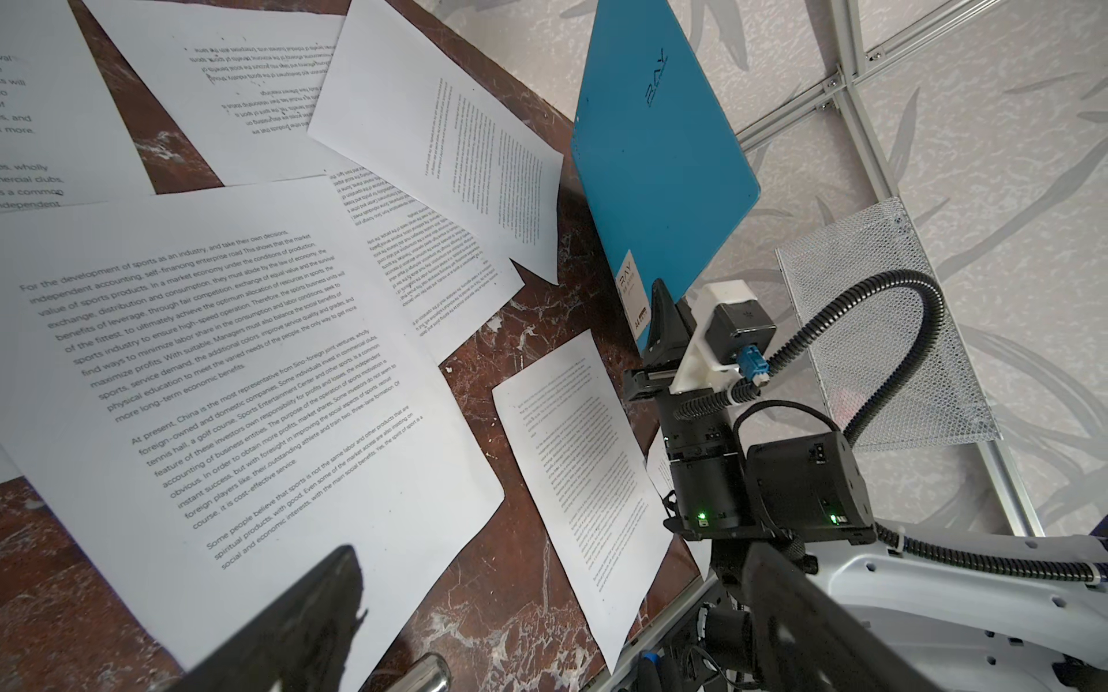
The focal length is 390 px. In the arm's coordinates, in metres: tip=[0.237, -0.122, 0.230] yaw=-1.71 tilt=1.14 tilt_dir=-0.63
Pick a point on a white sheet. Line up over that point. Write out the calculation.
White sheet: pixel (405, 113)
Going straight down, the gripper lands at: (281, 562)
Offset right in the picture ≈ 0.007 m
Offset up in the picture ≈ 0.377 m
Picture right, in the arm's axes = (cos(yaw), sin(yaw)) = (cos(-1.71), sin(-1.71)) = (-0.139, -0.990)
Picture up, in the arm's axes = (-sin(yaw), cos(yaw)) = (0.990, -0.139)
Move = offset right × picture right + offset up × picture up = 0.007 × (-0.139, -0.990) + 0.377 × (0.990, -0.139) = (0.372, -0.059) m
Goal = tip + move = (0.237, -0.122) + (0.372, -0.059) = (0.609, -0.181) m
Length of the move = √(0.372² + (-0.059)²) = 0.377 m
Lined up before the move (within 0.02 m)? 0.377 ≥ 0.02, so no
